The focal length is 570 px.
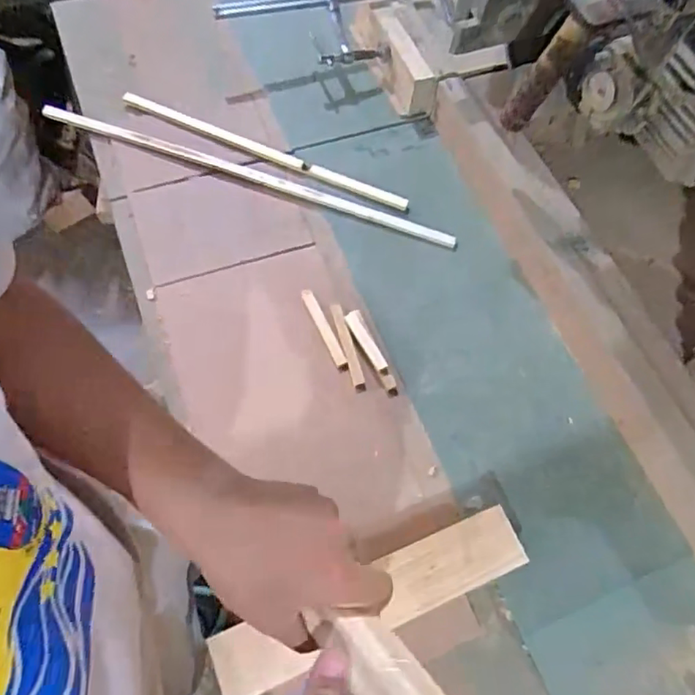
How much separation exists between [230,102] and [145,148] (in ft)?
0.457

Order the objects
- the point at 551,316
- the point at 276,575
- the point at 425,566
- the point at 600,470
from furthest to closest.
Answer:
the point at 551,316 > the point at 600,470 > the point at 425,566 > the point at 276,575

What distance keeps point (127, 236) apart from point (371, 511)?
465 millimetres

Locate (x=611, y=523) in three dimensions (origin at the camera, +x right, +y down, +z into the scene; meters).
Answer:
(0.274, 0.182, 0.590)

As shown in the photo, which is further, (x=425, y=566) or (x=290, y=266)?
(x=290, y=266)

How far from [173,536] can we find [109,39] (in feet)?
2.641

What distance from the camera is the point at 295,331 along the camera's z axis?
0.683 m

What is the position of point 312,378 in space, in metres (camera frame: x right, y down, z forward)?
(-0.040, 0.036, 0.662)

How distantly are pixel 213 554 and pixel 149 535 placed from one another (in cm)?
16.5

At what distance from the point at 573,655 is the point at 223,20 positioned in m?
0.896

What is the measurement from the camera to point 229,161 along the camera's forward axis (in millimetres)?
778

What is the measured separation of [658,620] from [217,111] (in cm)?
83.0

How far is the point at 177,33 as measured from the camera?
828 millimetres

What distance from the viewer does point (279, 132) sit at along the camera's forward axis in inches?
31.83

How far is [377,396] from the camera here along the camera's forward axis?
0.653 meters

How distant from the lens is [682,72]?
604 millimetres

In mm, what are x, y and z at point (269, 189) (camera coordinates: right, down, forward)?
(-104, -210, 759)

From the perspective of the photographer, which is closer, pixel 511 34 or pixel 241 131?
pixel 511 34

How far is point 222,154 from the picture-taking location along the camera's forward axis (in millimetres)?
785

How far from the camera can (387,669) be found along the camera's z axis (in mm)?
327

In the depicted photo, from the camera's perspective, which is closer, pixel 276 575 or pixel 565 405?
pixel 276 575

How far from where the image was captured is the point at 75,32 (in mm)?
848

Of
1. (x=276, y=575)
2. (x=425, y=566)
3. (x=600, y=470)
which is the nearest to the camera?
(x=276, y=575)
